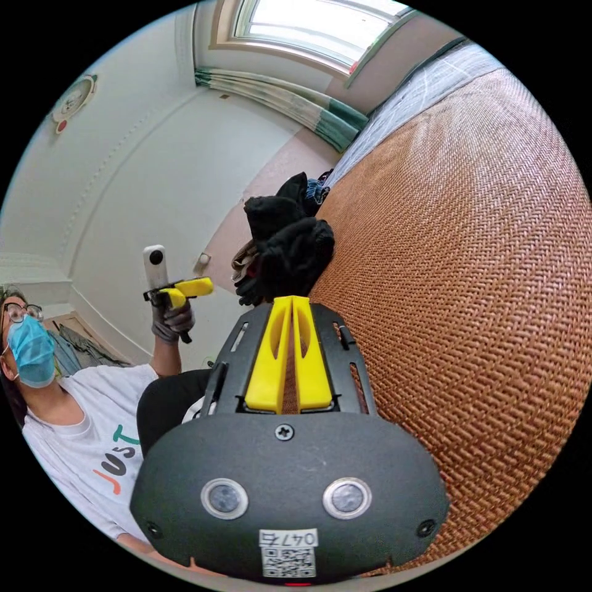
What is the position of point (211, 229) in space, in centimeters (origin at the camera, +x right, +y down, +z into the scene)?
(-75.3, -61.6, 130.3)

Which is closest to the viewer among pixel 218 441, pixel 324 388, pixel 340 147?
pixel 218 441

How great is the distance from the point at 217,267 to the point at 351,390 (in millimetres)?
1514

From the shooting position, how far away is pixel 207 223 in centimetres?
128.9

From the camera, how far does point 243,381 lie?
6.4 cm

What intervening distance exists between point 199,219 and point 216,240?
266mm

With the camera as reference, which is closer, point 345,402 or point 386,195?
point 345,402

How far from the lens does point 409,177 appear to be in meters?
0.17

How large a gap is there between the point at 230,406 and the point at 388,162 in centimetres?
42.6

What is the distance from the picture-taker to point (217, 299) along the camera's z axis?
139.8cm

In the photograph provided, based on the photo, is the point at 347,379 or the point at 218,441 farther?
the point at 347,379

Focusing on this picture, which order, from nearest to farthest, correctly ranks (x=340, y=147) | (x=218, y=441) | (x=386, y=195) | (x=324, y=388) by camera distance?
1. (x=218, y=441)
2. (x=324, y=388)
3. (x=386, y=195)
4. (x=340, y=147)

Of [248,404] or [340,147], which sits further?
[340,147]

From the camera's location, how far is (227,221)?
1327 millimetres

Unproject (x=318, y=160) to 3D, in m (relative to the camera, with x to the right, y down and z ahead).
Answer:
(0.210, -1.483, 1.463)

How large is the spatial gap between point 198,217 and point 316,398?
167.3 cm

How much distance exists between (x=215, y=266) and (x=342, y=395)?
1.52 m

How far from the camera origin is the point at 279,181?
1395 mm

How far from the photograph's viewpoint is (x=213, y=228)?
1.31m

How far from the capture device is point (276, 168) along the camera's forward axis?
4.503 ft

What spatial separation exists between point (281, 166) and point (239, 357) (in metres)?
1.87

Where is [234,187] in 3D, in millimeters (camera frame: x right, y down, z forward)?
(-577, -1016, 1302)

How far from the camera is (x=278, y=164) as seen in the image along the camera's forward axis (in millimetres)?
1371
